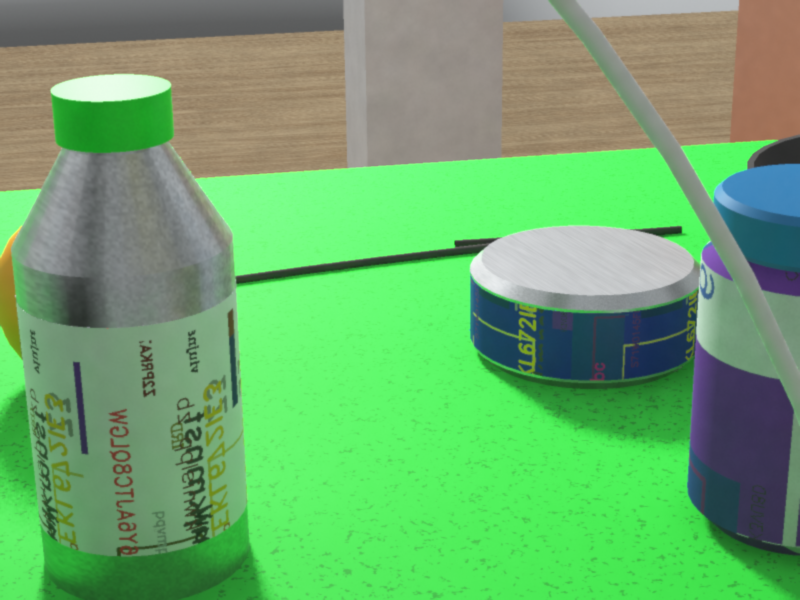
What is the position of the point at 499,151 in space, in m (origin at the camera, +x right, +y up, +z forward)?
(0.187, 0.279, 2.902)

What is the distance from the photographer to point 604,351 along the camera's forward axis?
0.529 metres

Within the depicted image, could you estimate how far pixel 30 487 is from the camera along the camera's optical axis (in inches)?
18.69

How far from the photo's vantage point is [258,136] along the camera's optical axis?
3743 millimetres

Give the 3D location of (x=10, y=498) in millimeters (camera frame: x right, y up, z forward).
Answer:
(-118, -60, 468)

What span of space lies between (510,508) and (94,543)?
0.125m

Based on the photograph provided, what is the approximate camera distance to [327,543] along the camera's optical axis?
17.35 inches

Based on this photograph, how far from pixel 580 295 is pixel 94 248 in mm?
201

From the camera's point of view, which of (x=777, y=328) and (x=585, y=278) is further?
(x=585, y=278)

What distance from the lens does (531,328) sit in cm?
53.4

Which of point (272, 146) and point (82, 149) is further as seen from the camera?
point (272, 146)

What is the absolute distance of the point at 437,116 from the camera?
285.4cm

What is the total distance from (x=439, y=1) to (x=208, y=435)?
2.446m

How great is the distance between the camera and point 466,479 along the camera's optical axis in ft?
1.563

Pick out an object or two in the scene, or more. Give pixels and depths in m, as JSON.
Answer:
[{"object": "bottle", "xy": [131, 354], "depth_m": 0.386}]

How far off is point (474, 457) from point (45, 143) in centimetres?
335.8

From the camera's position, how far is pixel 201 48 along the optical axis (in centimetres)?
474.5

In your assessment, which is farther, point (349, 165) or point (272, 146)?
point (272, 146)
